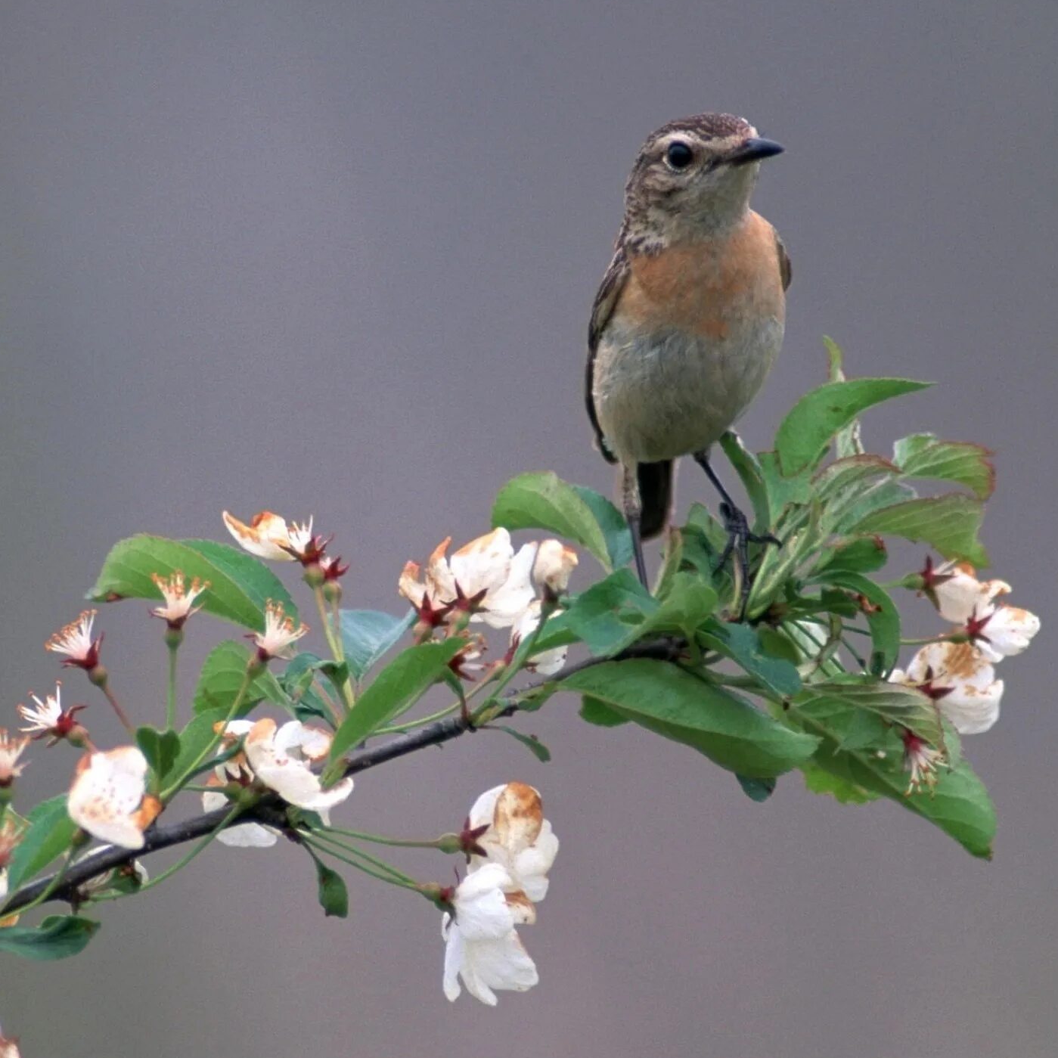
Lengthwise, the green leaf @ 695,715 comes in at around 2.4 inches.
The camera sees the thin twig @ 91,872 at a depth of 23.2 inches.
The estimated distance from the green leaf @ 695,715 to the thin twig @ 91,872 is 6.2 inches.
